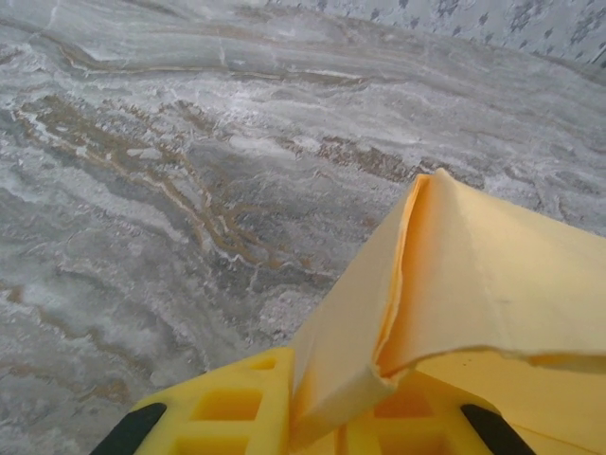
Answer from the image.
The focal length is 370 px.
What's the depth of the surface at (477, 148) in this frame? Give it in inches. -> 11.3 inches
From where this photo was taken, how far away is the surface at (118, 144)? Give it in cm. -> 18.8 centimeters
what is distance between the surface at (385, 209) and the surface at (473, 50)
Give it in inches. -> 12.0 inches
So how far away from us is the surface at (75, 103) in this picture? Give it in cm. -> 19.7 centimeters
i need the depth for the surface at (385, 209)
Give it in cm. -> 21.6 centimeters
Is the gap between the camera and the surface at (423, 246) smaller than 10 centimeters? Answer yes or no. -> yes
